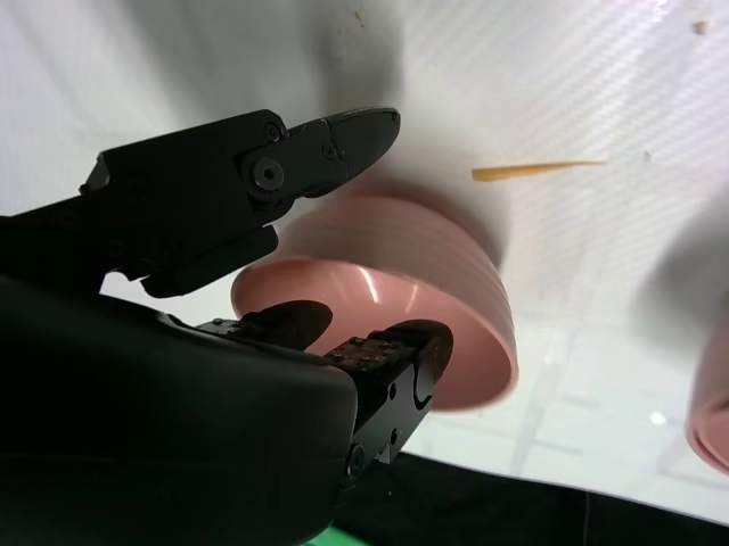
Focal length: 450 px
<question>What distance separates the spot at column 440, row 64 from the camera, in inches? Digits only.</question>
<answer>5.9</answer>
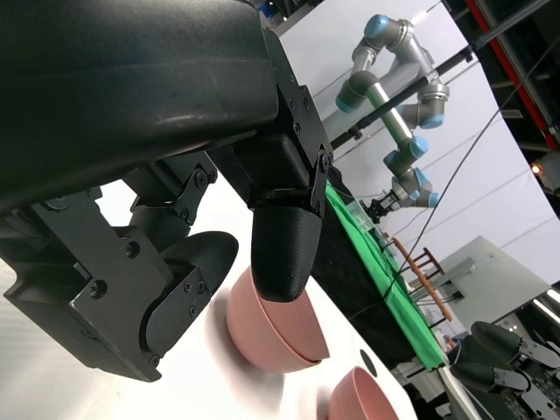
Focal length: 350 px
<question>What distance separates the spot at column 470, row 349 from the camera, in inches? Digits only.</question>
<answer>62.8</answer>
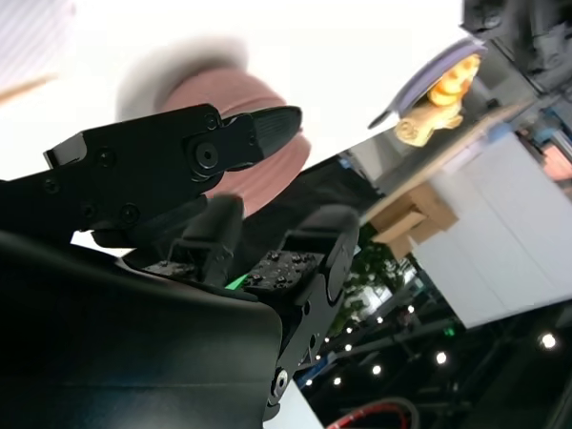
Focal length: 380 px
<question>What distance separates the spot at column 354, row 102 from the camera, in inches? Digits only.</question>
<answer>24.6</answer>
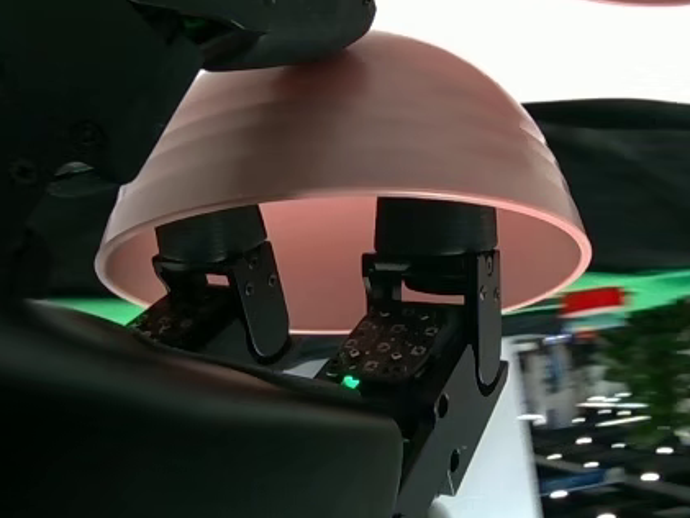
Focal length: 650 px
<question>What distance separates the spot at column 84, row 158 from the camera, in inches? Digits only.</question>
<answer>3.2</answer>
